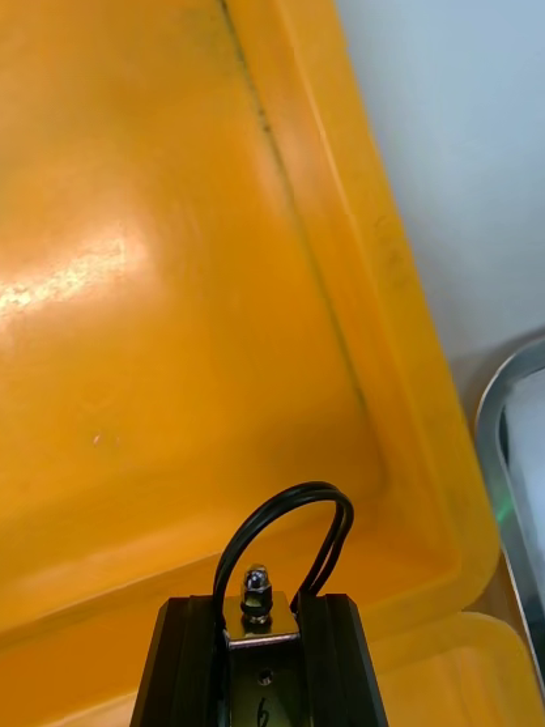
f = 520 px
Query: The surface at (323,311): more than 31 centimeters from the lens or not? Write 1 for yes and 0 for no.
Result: 0
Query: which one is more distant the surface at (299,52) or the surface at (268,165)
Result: The surface at (268,165)
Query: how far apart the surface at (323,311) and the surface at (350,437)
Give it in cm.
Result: 6.0 centimeters
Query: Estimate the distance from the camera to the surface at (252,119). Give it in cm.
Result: 21.3 centimeters
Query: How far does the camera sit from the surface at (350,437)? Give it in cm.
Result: 24.1 centimeters
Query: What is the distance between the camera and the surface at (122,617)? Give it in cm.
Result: 23.3 centimeters
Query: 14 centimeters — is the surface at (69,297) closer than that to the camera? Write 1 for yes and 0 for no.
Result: 0
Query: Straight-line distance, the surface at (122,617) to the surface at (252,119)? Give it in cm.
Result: 22.8 centimeters
